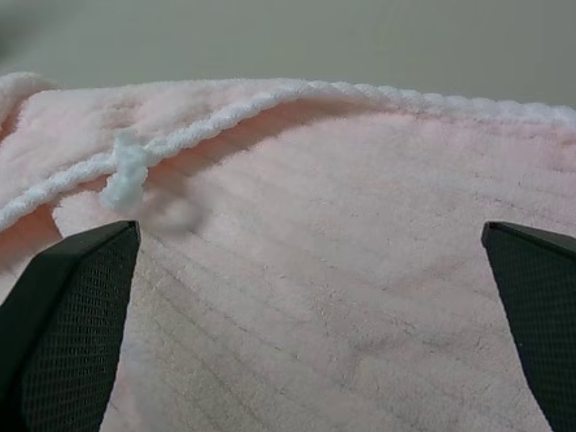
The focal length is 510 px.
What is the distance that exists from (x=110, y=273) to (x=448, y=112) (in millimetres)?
143

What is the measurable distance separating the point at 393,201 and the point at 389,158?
19 mm

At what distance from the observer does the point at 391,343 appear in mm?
144

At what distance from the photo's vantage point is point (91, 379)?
76mm

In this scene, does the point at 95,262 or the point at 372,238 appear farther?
the point at 372,238

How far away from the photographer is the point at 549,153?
172mm

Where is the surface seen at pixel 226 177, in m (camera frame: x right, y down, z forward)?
(-0.023, -0.015, 0.192)

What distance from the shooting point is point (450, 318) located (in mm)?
146

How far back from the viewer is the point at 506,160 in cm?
17.4

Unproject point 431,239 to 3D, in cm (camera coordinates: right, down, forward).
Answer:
(4.4, 0.7, 16.3)

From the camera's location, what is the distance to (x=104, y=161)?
0.18 m

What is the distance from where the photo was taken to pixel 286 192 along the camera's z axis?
184 millimetres

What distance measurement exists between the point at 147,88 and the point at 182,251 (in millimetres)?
80

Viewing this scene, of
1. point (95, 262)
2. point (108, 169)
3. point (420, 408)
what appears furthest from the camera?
point (108, 169)

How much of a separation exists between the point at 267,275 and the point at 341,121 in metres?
0.07

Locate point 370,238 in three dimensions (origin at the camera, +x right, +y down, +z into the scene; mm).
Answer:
(26, 7, 167)

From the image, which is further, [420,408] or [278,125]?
[278,125]

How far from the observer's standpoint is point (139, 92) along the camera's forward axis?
212mm

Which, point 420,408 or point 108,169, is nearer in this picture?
point 420,408

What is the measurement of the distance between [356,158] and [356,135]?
0.036 ft

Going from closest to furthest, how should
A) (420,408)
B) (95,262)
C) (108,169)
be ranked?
(95,262) → (420,408) → (108,169)

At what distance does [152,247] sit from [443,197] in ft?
0.33

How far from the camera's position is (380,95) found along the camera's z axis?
19.6cm
